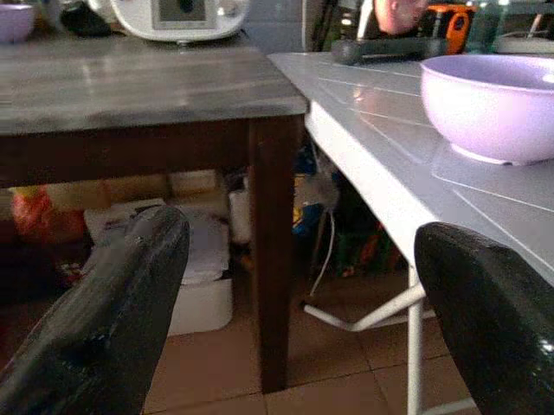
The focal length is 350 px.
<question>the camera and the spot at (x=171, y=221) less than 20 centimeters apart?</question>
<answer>yes</answer>
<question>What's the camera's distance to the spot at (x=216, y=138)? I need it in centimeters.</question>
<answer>approx. 42.2 centimeters</answer>
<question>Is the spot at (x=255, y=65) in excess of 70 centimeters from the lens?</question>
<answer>no</answer>
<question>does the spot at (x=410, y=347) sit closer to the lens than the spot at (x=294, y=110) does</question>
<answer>no</answer>
